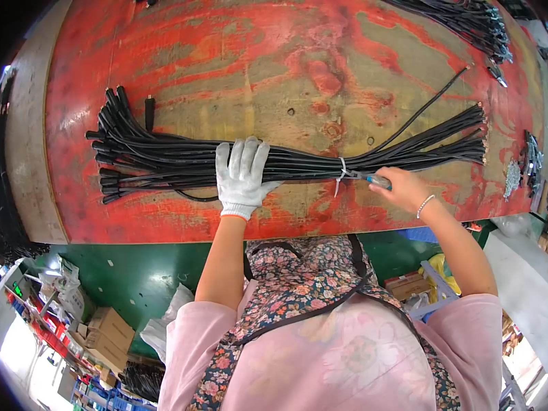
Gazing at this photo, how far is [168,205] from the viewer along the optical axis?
47.1 centimetres

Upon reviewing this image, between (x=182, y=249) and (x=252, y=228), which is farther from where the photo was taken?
(x=182, y=249)

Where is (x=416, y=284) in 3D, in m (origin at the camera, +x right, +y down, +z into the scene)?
(1.195, 0.658, 1.383)

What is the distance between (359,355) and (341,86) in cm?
47.0

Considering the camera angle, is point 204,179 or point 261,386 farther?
point 204,179

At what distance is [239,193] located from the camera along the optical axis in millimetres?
416

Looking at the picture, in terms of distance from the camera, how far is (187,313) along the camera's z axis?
24.9 centimetres

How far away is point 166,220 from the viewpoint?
0.48 metres

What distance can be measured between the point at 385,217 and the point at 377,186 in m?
0.17

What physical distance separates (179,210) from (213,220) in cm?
8.9

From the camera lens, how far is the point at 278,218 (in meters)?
0.50

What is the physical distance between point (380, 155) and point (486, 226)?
2.33 meters

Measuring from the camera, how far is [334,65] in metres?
0.37

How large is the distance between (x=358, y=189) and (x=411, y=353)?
39.9 cm

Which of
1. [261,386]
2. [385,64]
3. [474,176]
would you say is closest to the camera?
[261,386]

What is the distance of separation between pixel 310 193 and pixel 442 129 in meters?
0.43

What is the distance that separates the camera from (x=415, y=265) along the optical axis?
152.2cm

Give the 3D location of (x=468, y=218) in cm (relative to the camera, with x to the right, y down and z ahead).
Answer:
(72.5, 3.4, 53.5)

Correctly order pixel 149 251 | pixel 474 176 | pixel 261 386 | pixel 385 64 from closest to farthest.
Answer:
pixel 261 386 < pixel 385 64 < pixel 474 176 < pixel 149 251

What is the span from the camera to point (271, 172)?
1.385 feet

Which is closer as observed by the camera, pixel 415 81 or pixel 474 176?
pixel 415 81

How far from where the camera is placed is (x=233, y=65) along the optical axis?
36.2 centimetres

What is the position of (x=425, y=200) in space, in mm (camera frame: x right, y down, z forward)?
(273, -13, 309)
